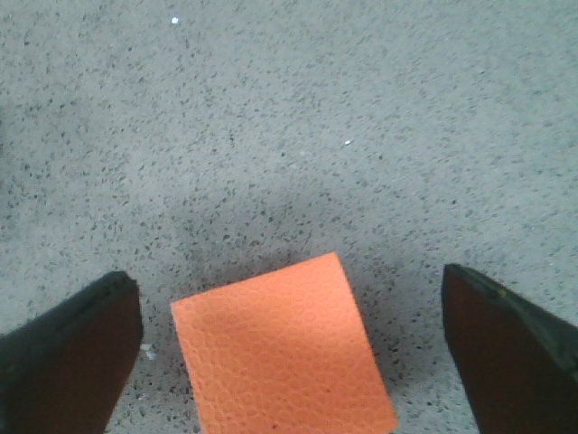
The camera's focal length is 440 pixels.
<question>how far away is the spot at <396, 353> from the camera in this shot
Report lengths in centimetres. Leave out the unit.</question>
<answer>20.5</answer>
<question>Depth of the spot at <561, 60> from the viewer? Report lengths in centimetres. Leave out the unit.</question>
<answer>29.0</answer>
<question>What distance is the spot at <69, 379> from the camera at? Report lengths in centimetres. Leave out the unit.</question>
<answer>7.6</answer>
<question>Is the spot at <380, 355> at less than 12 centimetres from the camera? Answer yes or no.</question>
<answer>No</answer>
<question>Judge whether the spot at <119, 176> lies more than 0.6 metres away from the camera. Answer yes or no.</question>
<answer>No</answer>
